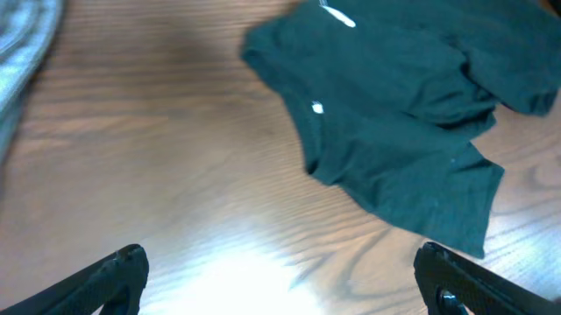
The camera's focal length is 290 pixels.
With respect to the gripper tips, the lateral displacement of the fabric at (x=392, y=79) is 13.9 centimeters right.
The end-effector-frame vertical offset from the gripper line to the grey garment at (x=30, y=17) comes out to 7.4 centimeters up.
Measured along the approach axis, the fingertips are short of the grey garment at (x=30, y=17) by 17.0 centimeters.
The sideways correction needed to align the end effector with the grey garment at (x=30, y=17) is 19.3 centimeters left.
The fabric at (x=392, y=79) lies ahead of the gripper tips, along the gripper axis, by 29.7 centimeters.
